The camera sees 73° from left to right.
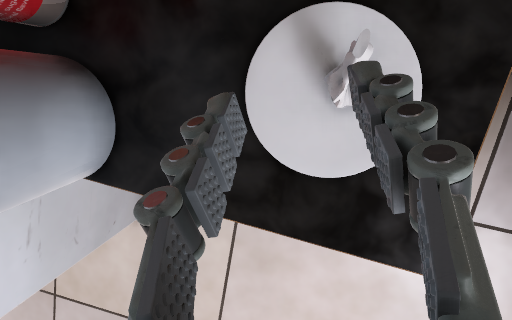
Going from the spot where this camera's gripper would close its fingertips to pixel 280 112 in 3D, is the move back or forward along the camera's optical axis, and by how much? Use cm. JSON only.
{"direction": "forward", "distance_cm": 12.4}

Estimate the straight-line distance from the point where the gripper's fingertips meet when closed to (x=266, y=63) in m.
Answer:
0.13

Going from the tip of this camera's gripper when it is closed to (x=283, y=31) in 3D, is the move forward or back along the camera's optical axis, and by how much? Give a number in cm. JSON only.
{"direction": "forward", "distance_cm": 11.0}

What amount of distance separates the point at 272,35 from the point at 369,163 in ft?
0.40

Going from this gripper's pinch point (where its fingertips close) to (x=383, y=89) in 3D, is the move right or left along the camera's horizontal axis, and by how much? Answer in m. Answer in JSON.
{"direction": "right", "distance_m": 0.029}

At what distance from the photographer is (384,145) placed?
3.82 inches

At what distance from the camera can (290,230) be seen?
313mm

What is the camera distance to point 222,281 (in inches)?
30.97

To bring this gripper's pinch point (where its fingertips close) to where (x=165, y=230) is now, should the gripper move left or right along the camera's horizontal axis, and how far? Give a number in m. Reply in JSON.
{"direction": "left", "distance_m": 0.040}

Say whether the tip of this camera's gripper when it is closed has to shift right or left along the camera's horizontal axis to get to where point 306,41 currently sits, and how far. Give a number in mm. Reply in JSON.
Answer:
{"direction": "right", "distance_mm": 21}

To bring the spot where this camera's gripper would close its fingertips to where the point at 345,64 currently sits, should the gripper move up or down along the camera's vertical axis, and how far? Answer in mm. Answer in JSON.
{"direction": "up", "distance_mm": 41}

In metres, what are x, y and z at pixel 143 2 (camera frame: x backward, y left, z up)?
(-0.294, 0.096, 0.134)

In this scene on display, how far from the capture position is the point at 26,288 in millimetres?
485

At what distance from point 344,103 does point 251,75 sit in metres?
0.08

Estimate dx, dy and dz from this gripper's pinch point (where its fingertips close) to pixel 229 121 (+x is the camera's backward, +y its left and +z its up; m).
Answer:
(-0.002, 0.028, -0.001)

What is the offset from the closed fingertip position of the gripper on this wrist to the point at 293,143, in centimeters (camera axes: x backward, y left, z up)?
(-12.7, -1.4, -0.4)

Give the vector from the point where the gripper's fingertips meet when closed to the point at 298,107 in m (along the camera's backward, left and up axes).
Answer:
(-0.120, -0.017, 0.023)

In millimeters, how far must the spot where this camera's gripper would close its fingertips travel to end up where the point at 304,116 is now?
123

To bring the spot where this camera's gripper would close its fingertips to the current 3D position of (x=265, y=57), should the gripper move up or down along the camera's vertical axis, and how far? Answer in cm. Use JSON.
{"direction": "up", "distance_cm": 6.1}

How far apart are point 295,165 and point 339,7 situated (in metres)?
0.12
